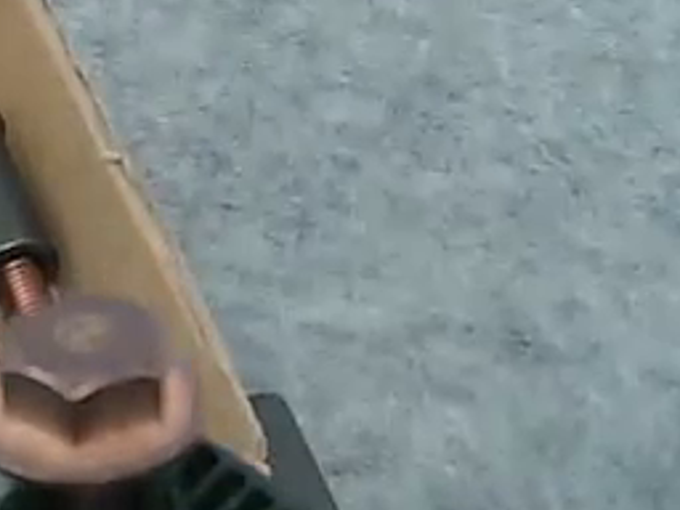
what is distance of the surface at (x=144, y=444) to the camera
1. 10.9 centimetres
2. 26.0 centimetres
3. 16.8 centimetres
1. 10.9 centimetres
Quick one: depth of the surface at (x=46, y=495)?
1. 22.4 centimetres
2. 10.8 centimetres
2. 10.8 centimetres
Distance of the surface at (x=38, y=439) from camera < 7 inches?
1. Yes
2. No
1. Yes
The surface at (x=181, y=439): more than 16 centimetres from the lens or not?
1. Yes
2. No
2. No
